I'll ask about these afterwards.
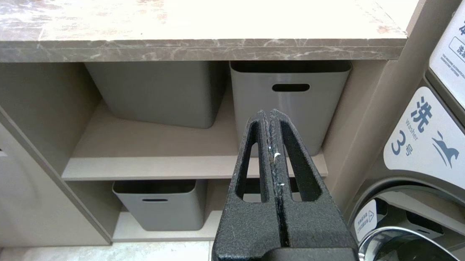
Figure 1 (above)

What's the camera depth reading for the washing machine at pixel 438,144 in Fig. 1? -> About 321 millimetres
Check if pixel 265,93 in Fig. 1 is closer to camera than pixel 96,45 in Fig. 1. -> No
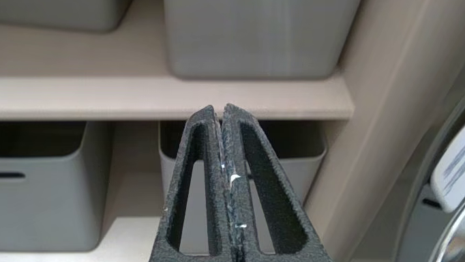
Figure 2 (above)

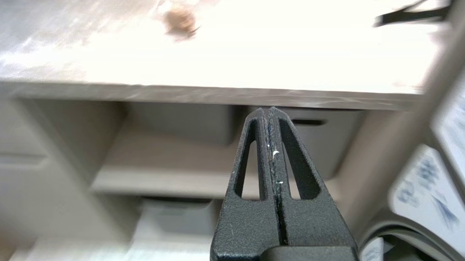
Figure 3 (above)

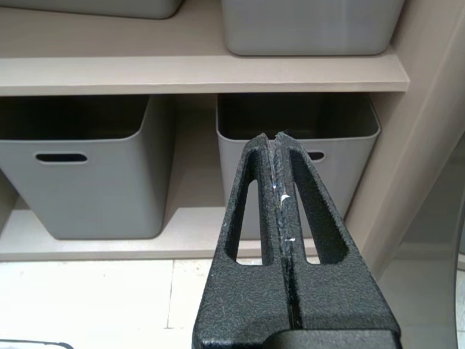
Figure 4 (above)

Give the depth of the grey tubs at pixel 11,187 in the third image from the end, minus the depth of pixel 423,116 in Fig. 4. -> 189 millimetres
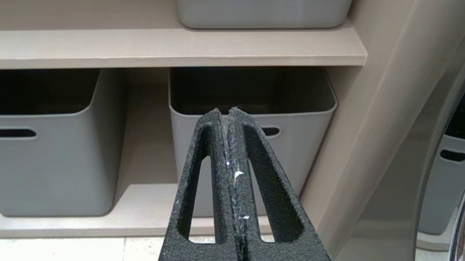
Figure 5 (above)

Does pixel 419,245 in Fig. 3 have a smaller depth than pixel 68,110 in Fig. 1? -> Yes
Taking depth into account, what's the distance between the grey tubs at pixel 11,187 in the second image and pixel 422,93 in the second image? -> About 604 millimetres
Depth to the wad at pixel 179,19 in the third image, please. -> About 532 millimetres
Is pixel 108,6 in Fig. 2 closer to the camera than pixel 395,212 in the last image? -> No
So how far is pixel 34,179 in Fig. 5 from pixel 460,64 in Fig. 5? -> About 648 millimetres
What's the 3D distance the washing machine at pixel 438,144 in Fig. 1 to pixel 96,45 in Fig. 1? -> About 484 millimetres
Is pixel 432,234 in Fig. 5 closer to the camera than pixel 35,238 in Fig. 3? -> Yes
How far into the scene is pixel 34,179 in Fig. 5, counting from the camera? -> About 669 millimetres
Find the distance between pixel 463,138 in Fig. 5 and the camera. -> About 356 millimetres
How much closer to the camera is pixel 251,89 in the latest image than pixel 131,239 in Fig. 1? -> 140 millimetres
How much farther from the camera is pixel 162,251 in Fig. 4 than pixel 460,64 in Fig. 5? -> 437 millimetres
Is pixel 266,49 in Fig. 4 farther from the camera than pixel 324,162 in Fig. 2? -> No
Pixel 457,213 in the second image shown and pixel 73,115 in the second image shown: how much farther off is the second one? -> About 172 millimetres
